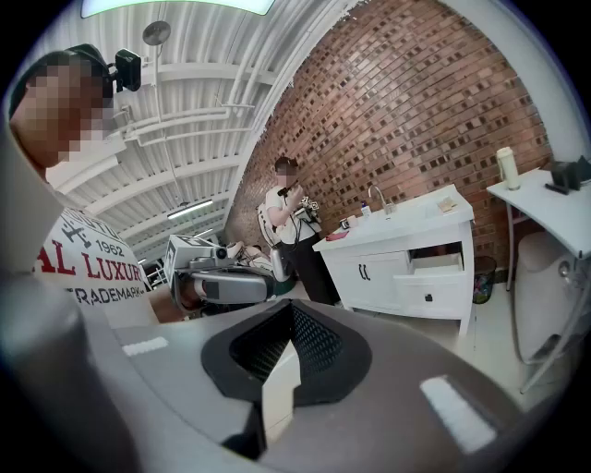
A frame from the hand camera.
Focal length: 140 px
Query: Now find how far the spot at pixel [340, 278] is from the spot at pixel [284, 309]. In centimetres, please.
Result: Roughly 114.4cm.
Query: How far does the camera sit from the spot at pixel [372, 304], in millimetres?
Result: Close to 924mm.
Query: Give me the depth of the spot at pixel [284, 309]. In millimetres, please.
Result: I'd say 91mm.
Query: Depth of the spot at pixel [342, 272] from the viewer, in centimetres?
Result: Close to 107.8cm.
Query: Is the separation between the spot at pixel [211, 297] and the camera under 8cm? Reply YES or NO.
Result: NO
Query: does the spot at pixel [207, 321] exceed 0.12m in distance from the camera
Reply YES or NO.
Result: NO
